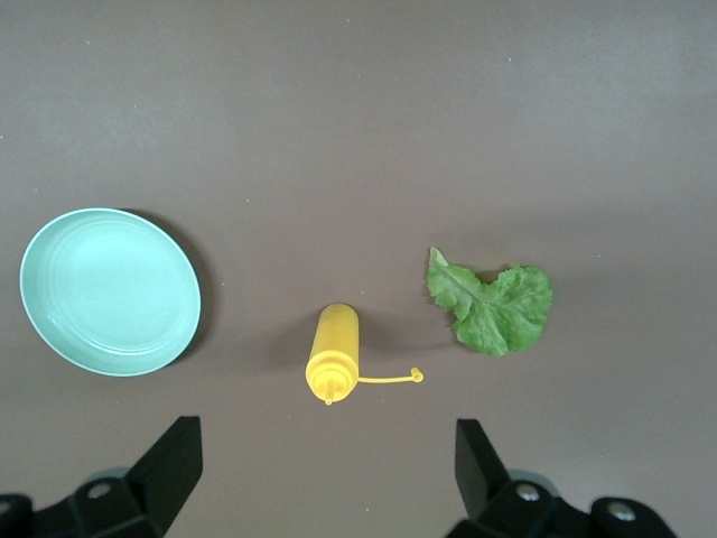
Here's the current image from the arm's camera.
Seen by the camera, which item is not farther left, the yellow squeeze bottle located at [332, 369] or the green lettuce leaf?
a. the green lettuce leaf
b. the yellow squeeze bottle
a
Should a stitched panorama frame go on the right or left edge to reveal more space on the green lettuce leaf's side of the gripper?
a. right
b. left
a
